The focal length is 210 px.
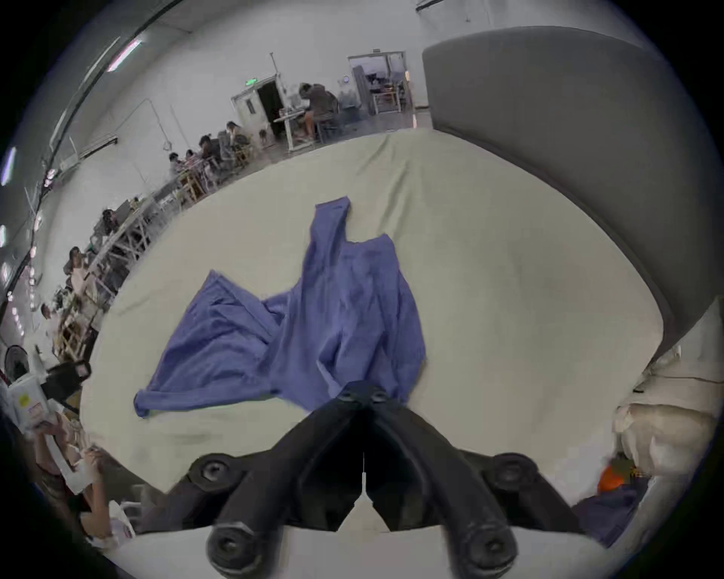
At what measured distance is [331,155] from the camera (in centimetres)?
88.2

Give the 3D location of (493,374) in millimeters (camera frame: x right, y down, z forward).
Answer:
(151, 98, 205)

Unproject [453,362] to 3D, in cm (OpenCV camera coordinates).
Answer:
(10.7, 8.5, 22.7)

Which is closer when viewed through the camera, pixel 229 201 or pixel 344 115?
pixel 229 201

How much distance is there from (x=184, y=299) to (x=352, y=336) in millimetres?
471

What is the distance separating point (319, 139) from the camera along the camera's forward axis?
11.848 feet

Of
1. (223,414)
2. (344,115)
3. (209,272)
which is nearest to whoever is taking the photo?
(223,414)

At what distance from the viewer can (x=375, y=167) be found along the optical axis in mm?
644

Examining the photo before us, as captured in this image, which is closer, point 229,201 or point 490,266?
point 490,266

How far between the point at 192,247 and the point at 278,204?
1.220ft

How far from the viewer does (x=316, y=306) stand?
304 mm

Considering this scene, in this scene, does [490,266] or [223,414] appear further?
[490,266]

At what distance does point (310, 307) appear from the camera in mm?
304

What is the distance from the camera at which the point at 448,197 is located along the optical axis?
44.2cm

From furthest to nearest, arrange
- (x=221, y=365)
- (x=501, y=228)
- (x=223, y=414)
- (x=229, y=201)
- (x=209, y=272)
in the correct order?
(x=229, y=201), (x=209, y=272), (x=501, y=228), (x=221, y=365), (x=223, y=414)

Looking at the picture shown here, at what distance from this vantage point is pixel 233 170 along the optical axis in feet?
11.887

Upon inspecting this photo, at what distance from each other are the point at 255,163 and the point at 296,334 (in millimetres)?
5297

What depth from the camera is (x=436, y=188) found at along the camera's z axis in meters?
0.479

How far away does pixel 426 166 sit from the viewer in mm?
580

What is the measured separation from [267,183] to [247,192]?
0.348 ft

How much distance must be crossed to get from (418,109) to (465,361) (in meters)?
7.841

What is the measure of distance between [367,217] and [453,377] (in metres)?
0.357

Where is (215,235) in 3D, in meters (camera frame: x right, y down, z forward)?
(-0.498, -0.185, 0.607)
